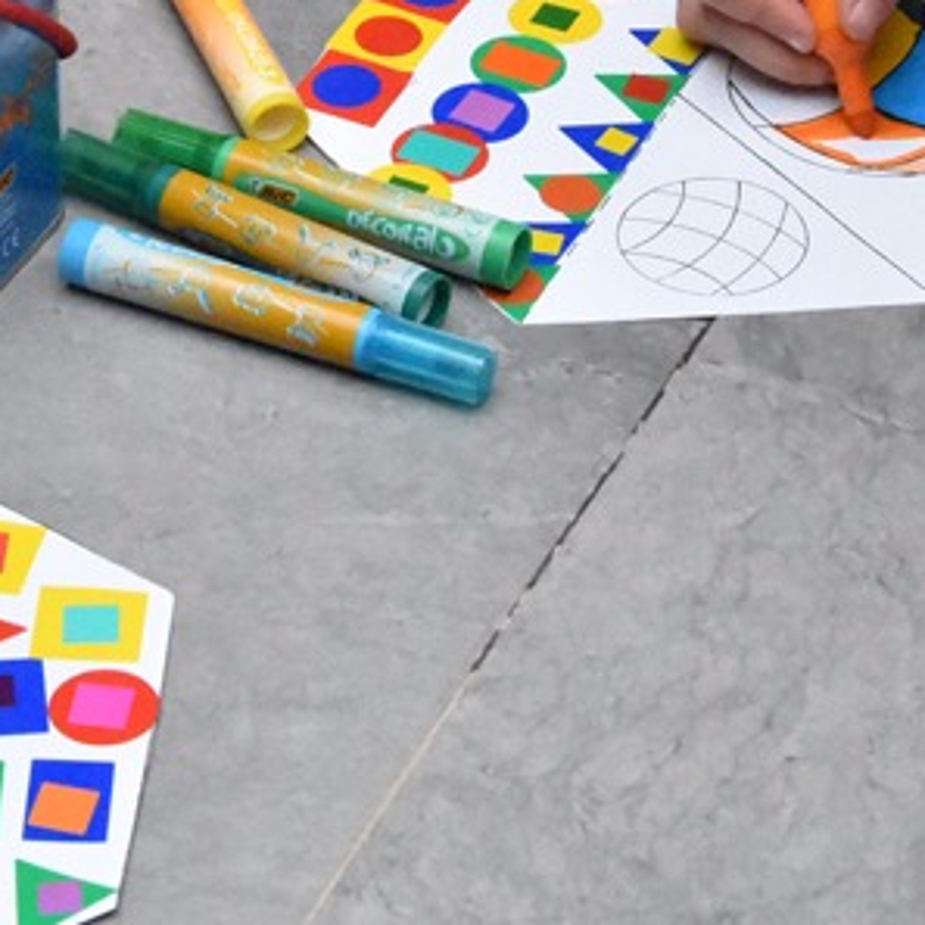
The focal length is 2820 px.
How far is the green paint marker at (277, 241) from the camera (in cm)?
108.6
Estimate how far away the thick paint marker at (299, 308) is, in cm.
104.7
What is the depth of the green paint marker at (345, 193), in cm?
109.5
